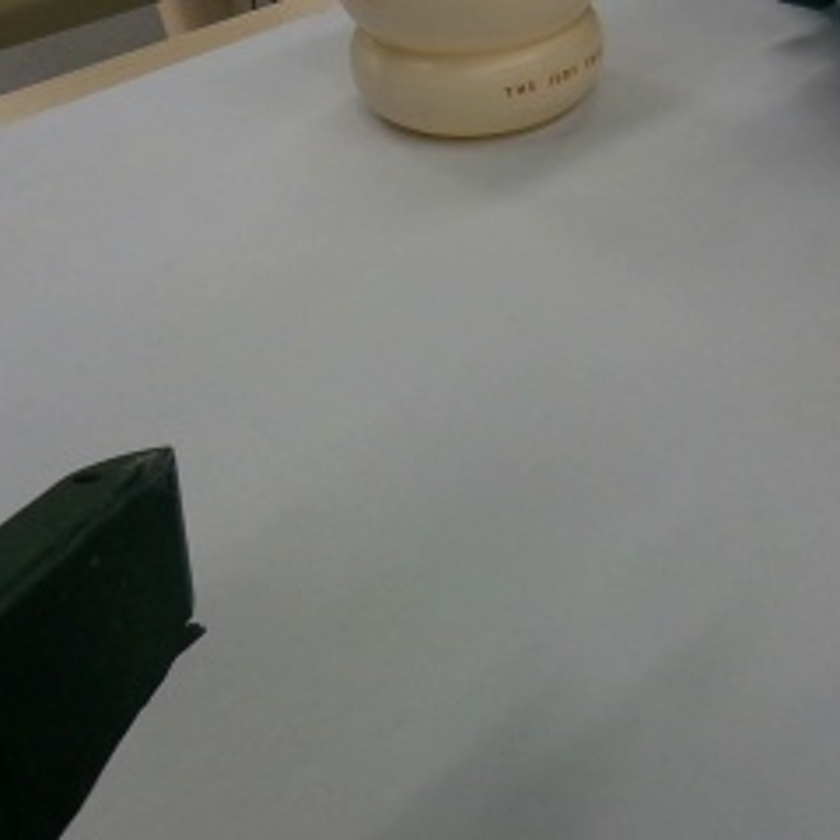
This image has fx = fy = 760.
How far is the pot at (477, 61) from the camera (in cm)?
30.0
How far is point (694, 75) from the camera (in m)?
0.327
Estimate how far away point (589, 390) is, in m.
0.206
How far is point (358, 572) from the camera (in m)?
0.173
